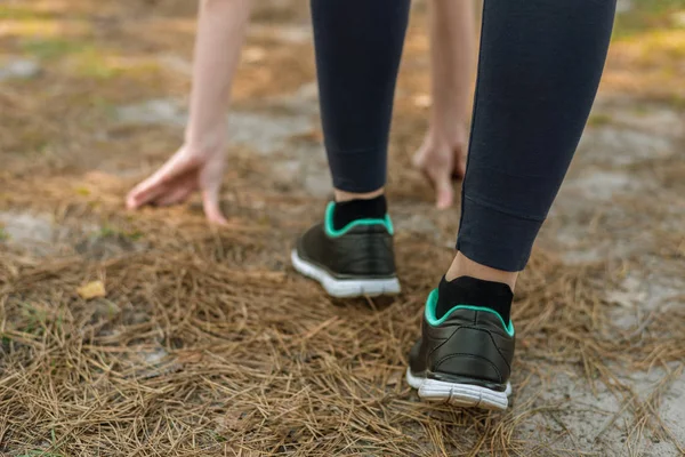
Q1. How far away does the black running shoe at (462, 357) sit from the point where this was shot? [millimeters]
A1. 802

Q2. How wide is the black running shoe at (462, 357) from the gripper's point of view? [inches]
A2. 4.0

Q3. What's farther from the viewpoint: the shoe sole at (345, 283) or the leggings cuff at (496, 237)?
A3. shoe sole

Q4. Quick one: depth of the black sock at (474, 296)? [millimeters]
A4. 814

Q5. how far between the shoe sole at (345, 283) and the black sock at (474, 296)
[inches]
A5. 7.8

